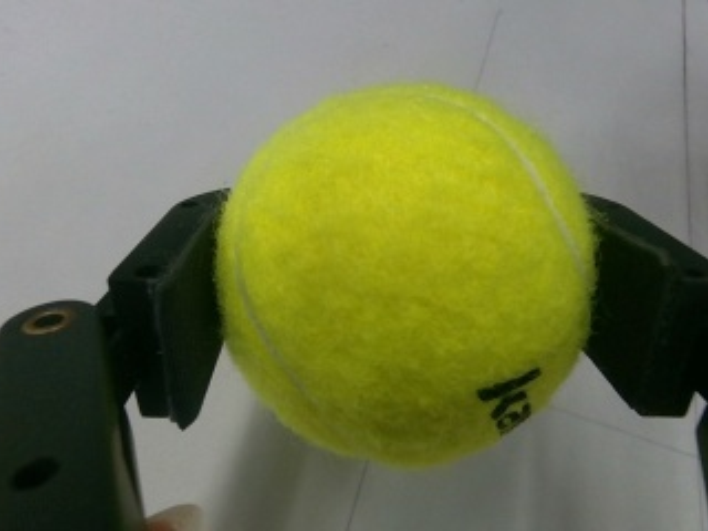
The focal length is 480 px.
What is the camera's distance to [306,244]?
0.205ft

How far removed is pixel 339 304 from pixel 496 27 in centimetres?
22.2

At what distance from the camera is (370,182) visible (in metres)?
0.061

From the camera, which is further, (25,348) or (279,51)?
(279,51)

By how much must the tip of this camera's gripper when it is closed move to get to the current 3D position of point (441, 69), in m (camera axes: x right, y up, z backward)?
(0.032, 0.083, -0.105)

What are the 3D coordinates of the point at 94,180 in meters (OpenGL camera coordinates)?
(-0.088, 0.029, -0.164)

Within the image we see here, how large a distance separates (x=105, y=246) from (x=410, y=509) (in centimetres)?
11.9

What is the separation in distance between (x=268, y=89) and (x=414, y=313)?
160 mm

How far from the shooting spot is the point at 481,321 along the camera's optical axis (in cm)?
6.2

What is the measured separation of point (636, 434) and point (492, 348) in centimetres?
10.9

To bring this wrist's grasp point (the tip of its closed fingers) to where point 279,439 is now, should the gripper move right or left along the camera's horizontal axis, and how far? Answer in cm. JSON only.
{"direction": "left", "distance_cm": 2.6}

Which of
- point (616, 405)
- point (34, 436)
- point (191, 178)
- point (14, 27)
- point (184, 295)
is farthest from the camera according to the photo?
point (14, 27)

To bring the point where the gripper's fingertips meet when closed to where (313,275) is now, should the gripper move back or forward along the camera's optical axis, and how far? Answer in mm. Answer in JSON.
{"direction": "back", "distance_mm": 45}

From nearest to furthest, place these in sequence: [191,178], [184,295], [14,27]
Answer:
1. [184,295]
2. [191,178]
3. [14,27]

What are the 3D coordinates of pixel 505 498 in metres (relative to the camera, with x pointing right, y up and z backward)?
(0.041, -0.063, -0.127)

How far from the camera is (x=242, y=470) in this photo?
0.124 meters

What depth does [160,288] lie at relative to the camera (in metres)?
0.072

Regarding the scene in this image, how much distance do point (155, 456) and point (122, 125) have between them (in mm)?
119

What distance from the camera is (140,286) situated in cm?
7.2

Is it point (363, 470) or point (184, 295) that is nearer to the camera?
point (184, 295)

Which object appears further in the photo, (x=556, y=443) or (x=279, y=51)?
(x=279, y=51)

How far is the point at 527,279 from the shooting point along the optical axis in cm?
6.3

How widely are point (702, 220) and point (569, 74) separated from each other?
0.088 metres

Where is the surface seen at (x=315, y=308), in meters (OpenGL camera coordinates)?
(-0.005, -0.006, -0.063)

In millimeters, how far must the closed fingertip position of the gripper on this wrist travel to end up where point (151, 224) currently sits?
89

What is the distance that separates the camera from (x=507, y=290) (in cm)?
6.3

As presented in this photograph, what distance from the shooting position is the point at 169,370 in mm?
74
